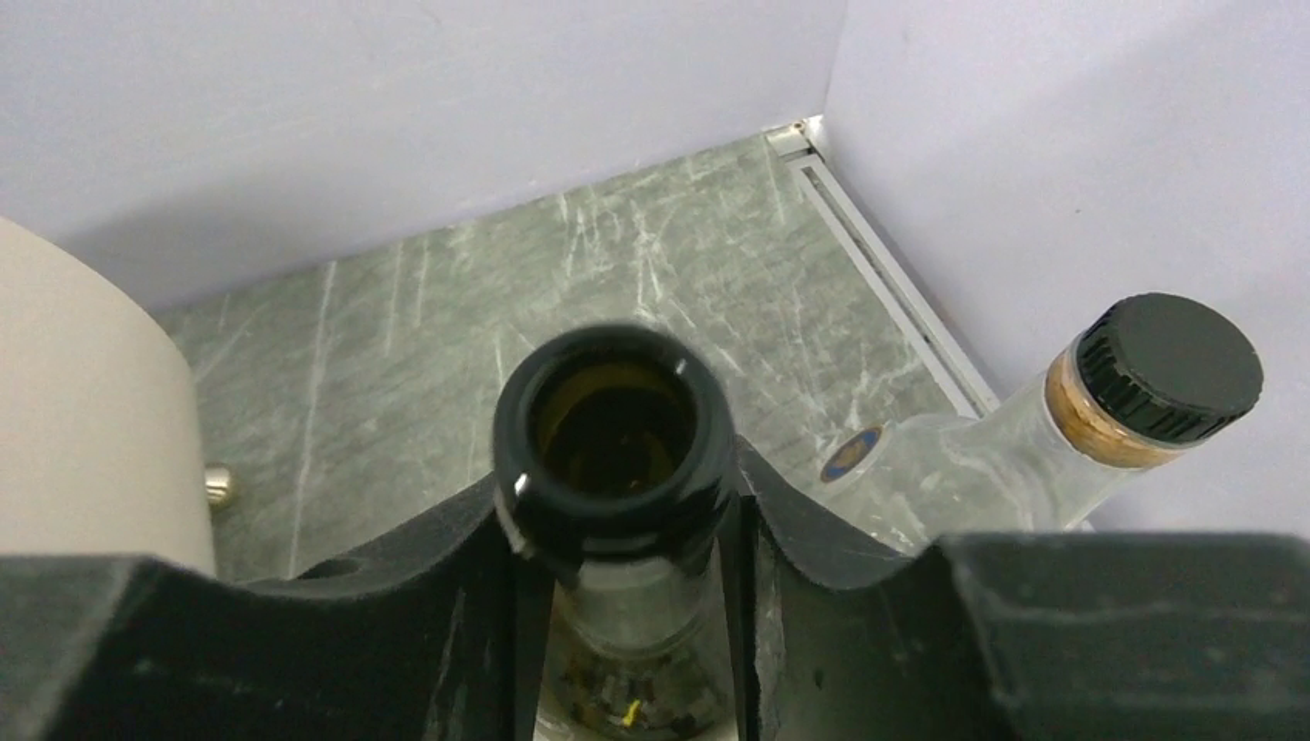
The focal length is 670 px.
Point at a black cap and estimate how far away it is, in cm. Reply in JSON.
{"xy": [1174, 358], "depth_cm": 12.0}
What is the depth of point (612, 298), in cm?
43.6
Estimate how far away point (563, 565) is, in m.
0.088
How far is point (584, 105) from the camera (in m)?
0.435
